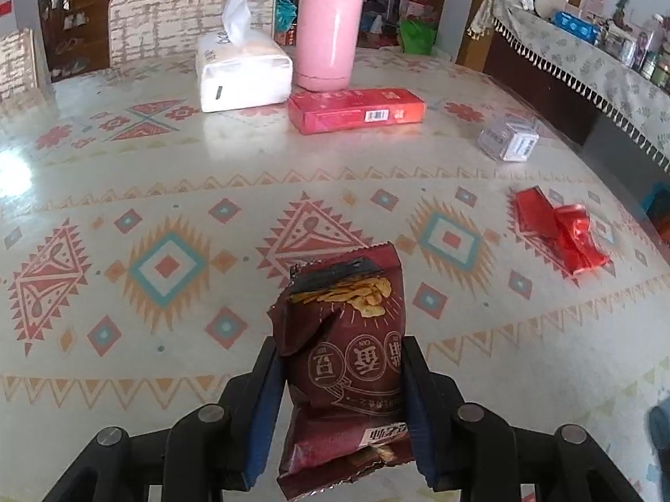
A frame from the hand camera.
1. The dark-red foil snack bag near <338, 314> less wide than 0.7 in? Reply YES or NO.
NO
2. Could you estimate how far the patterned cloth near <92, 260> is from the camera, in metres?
Around 0.187 m.
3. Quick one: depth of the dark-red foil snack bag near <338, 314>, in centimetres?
About 10.0 cm.
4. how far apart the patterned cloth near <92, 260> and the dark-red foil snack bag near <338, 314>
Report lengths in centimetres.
roughly 18.4 cm
